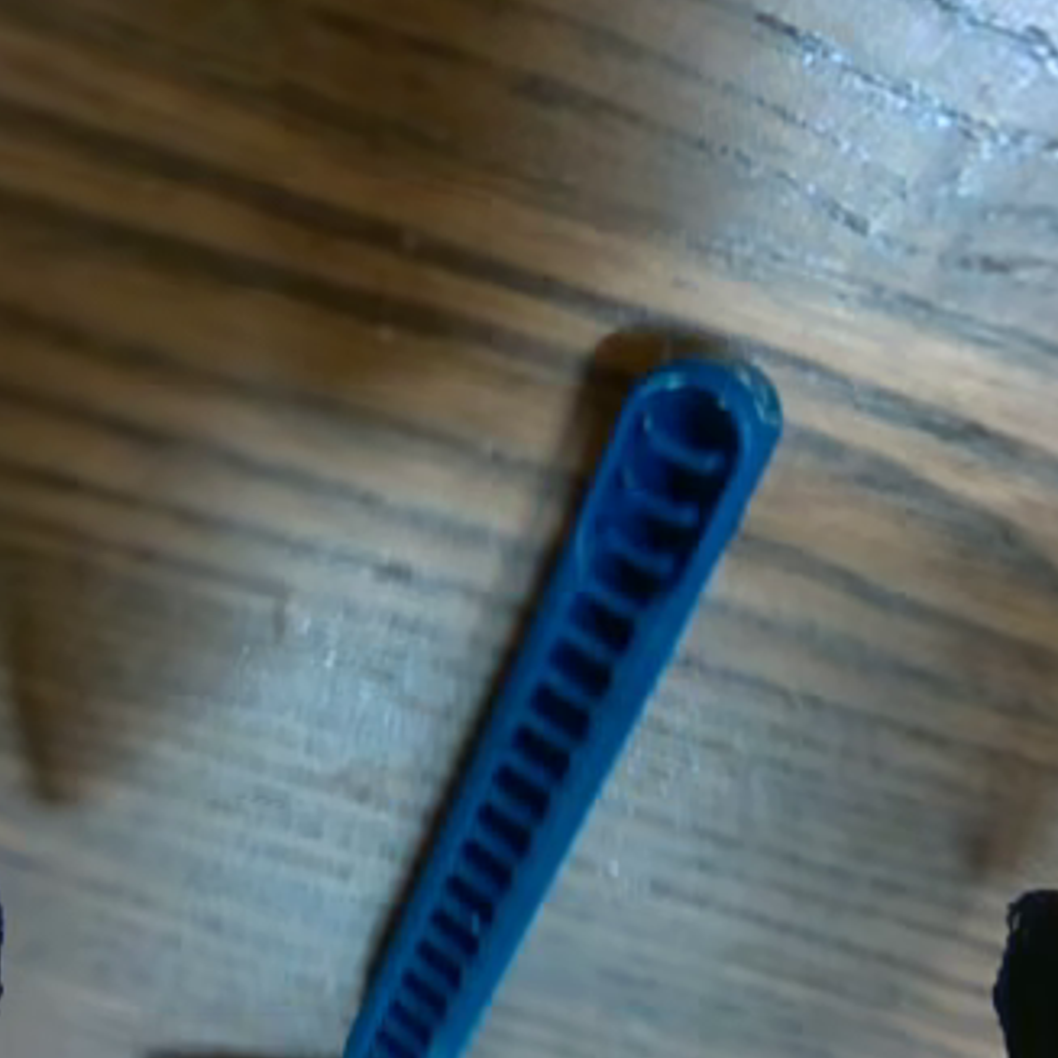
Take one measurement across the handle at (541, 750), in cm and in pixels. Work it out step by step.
True size ≈ 1.2 cm
Opposite edges: (482, 722), (602, 780)
Apparent size = √((602 − 482)² + (780 − 722)²) = 133 px
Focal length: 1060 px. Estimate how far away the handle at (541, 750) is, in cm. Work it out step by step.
Distance from the camera = focal length × true size ÷ apparent size = 1060 × 1.2 ÷ 133 = 9.6 cm
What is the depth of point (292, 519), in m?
0.091
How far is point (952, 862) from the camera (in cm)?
10.3
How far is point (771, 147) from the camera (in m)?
0.075
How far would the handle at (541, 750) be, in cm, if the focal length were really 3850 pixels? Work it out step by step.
Distance from the camera = focal length × true size ÷ apparent size = 3850 × 1.2 ÷ 133 = 34.7 cm
